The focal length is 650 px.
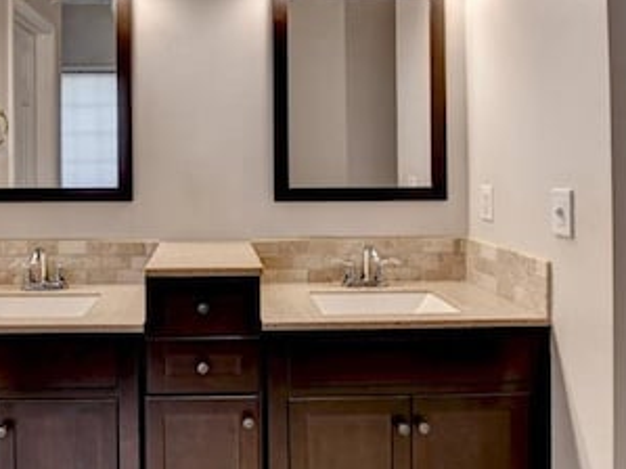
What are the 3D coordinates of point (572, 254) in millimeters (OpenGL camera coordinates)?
(628, -40, -1688)

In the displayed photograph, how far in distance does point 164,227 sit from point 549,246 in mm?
1235

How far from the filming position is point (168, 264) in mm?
1793

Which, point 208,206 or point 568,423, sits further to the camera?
point 208,206

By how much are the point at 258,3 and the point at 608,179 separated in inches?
51.1

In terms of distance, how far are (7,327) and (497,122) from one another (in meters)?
1.56

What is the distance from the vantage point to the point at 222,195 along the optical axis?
227 centimetres

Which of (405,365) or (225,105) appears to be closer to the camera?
(405,365)

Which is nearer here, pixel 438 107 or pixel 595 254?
pixel 595 254

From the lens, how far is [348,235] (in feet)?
7.68

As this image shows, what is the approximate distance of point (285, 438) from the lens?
1805 millimetres

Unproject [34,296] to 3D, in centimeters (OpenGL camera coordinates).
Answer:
(-92, -20, -209)

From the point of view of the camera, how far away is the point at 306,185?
2.30 m

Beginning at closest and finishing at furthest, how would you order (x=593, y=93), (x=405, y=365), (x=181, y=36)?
(x=593, y=93) → (x=405, y=365) → (x=181, y=36)

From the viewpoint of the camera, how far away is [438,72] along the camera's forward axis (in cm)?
232

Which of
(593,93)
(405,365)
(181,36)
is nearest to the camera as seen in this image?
(593,93)

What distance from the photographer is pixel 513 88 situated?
1.95 meters

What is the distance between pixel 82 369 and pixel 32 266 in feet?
1.91

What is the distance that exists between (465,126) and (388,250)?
1.70 feet

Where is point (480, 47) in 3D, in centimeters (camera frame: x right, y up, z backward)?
(55, 63, -219)

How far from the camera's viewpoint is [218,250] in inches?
82.5

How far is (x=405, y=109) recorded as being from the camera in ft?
7.57

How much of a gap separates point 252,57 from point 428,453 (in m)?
1.36
